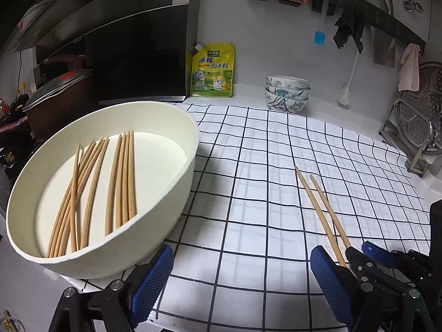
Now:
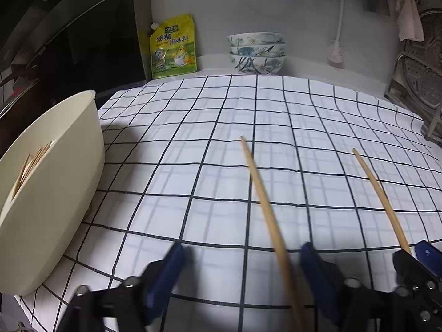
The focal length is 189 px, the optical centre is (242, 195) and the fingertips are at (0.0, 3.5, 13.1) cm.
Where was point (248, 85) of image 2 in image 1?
[282, 122]
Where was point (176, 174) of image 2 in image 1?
[252, 186]
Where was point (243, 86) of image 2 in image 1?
[277, 122]
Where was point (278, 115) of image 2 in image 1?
[306, 151]
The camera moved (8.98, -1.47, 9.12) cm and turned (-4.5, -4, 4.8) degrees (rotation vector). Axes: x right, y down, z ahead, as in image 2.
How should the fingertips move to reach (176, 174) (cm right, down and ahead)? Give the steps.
Same point in image 1: (252, 186)
Lens distortion: small
Corrected for the turn = (252, 186) rotated by (4.5, 4, -4.8) degrees = (264, 170)
Parallax in x = 264 - 176 = 88 px
Pixels from centre = 264 - 242 = 22 px
Depth = (focal length * move right - pixels from centre * move ahead) / parallax = (189 * 8.98 - 22 * 9.12) / 88 = (1697.22 - 200.64) / 88 = 1496.58 / 88 = 17.0 cm
Right of the camera ≈ -6.2 cm
Down from the camera ≈ -2.0 cm
Offset = (right, down, depth) - fingertips = (-6.2, -2.0, 17.0) - (0.0, 3.5, 13.1) = (-6.2, -5.5, 3.9) cm
Between the fingers? no
